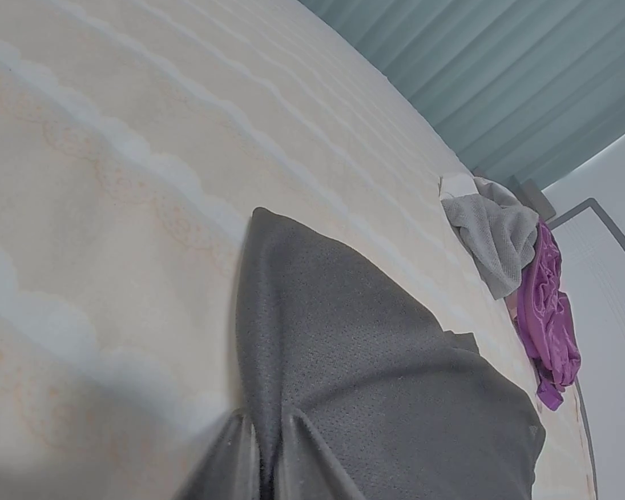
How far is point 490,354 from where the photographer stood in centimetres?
27.7

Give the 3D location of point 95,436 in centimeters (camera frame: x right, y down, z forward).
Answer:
(-5.3, 4.8, 5.4)

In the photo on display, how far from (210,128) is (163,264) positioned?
3.61 inches

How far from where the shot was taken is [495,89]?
1.268m

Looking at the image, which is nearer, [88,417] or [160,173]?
[88,417]

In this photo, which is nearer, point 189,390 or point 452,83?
point 189,390

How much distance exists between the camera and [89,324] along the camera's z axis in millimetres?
67

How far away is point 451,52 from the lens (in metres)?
1.208

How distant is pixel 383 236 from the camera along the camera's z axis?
0.225m

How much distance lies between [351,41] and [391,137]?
1174 millimetres

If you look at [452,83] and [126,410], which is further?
[452,83]

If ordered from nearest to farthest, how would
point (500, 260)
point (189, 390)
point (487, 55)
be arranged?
point (189, 390), point (500, 260), point (487, 55)

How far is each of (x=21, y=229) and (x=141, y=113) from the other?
0.271 ft

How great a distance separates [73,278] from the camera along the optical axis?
69 millimetres

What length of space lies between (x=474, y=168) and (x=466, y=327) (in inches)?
62.87

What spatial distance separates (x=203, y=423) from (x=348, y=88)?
0.484m

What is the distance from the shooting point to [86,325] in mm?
66

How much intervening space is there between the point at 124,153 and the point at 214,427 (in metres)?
0.109

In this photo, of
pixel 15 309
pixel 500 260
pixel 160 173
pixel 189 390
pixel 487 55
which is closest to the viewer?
pixel 15 309

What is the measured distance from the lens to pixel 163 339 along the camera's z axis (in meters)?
0.081

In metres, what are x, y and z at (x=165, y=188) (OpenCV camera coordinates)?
(-0.059, -0.026, 0.110)

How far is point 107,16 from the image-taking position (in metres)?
0.140

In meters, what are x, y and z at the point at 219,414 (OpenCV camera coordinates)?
(-0.027, 0.051, 0.080)
